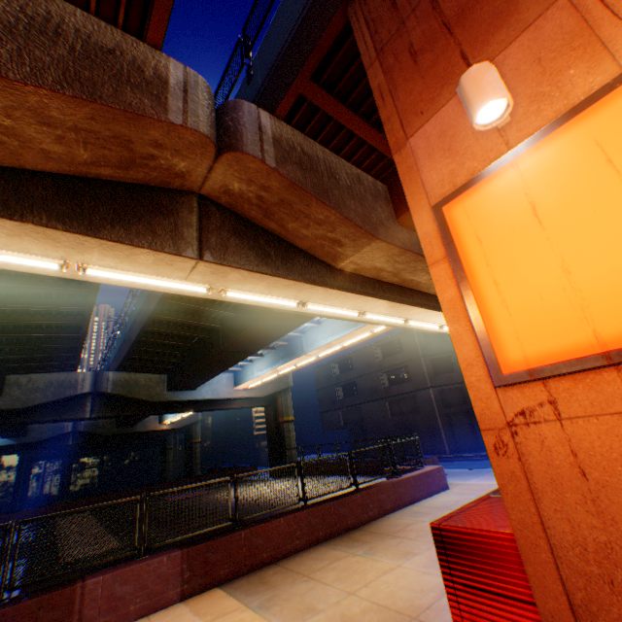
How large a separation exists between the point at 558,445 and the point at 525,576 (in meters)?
1.08

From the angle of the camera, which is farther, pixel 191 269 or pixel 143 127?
pixel 191 269

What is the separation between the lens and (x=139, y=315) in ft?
55.6

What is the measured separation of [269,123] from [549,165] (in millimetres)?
5454

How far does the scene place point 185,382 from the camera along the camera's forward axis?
22.1m

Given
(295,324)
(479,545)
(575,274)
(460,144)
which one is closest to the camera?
(575,274)

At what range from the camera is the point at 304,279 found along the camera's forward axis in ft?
23.6

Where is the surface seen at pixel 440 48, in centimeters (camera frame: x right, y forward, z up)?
(136, 326, 275)

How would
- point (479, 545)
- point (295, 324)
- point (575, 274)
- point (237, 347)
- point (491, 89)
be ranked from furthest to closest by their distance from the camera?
point (237, 347)
point (295, 324)
point (479, 545)
point (491, 89)
point (575, 274)

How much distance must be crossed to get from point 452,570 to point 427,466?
12.9 meters

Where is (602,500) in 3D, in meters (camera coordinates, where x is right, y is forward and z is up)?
(1.79, 1.91, -1.16)

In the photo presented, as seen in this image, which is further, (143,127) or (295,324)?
(295,324)

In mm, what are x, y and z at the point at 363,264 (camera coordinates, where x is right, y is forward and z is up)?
(1374, 8070, 1198)

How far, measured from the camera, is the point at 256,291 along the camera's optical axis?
721 cm

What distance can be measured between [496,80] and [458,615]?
4.35 meters

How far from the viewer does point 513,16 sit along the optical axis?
269 centimetres

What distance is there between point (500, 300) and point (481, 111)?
4.92 feet

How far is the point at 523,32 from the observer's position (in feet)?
8.57

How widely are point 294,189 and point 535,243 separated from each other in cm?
469

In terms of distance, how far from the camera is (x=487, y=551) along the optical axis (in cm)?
252

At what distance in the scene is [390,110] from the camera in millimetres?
3730

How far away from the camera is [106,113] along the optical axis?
165 inches

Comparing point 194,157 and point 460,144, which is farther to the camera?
point 194,157
